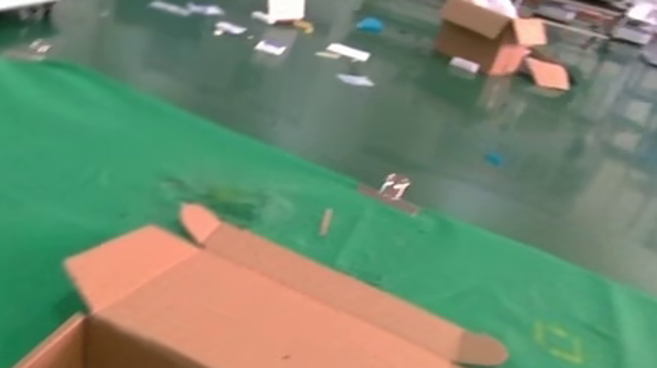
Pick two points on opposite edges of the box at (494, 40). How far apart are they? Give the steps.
True size ≈ 58.8 cm
Endpoints: (442, 25), (529, 51)
Apparent size = √((529 - 442)² + (51 - 25)²) = 91 px
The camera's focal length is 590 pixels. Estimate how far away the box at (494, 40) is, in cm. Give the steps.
Depth = focal length × true size / apparent size = 590 × 58.8 / 91 = 381.2 cm
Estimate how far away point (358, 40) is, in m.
4.184
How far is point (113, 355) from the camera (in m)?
0.366
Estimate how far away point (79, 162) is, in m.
0.607
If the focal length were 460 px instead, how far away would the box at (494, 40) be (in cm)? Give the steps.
Depth = focal length × true size / apparent size = 460 × 58.8 / 91 = 297.2 cm
